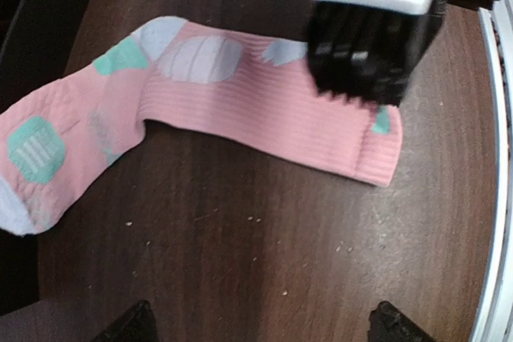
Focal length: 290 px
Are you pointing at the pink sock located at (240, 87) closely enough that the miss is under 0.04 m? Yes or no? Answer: no
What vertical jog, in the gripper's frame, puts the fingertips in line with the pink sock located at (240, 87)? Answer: up: 0.059 m
